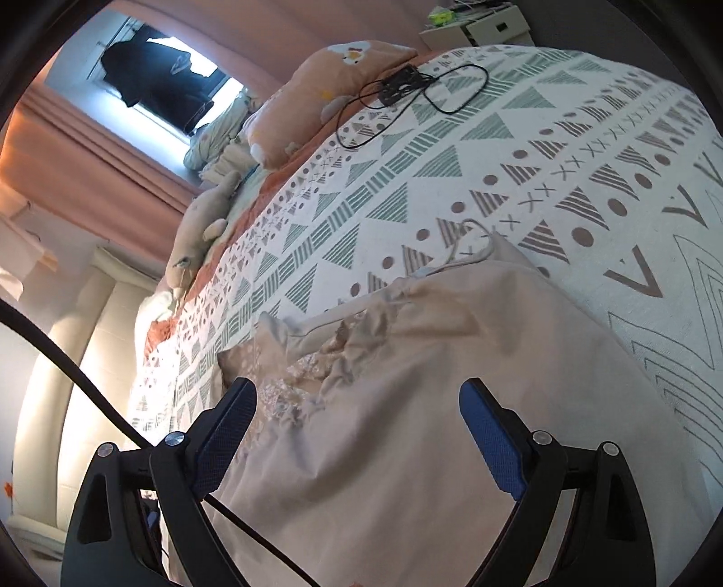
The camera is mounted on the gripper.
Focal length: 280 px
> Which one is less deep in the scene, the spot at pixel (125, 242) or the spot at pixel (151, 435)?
the spot at pixel (151, 435)
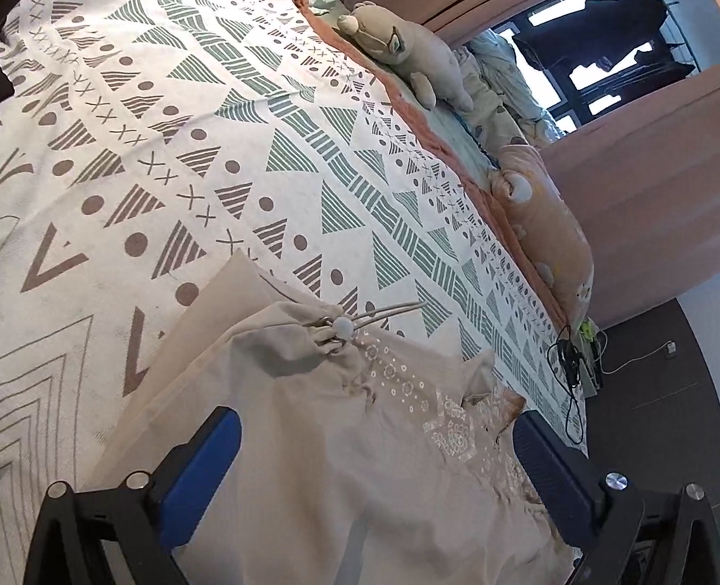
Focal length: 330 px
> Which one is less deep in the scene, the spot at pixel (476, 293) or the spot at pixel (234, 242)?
the spot at pixel (234, 242)
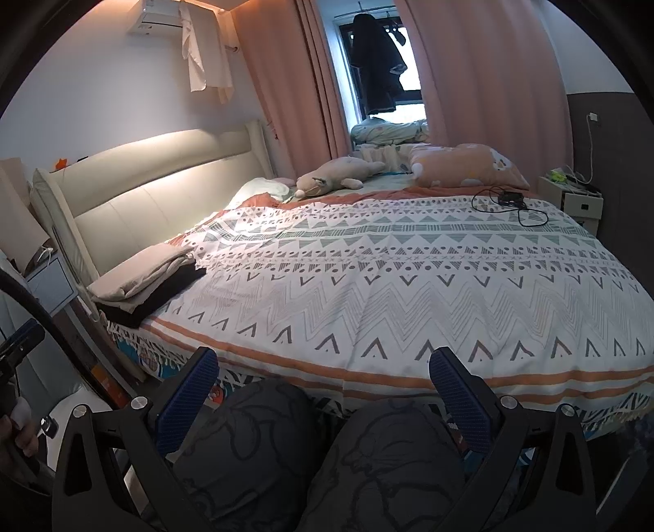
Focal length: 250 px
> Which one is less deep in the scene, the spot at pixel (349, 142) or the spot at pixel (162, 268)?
the spot at pixel (162, 268)
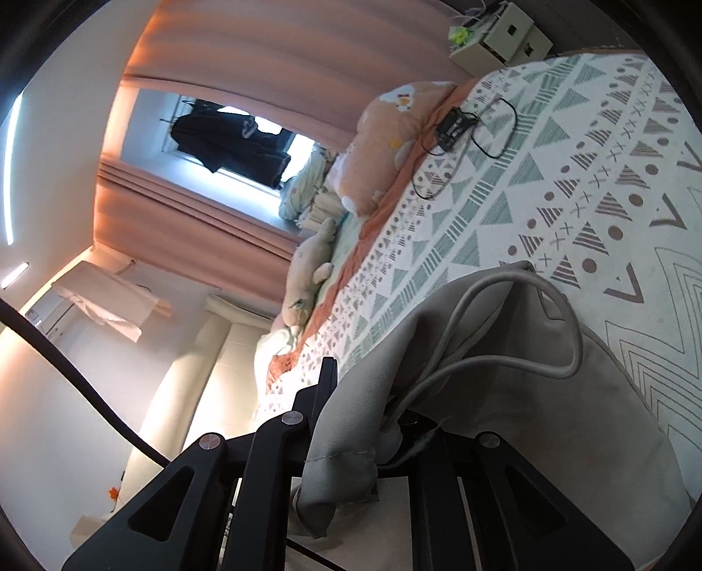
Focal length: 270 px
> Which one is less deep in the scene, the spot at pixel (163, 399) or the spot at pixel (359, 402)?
the spot at pixel (359, 402)
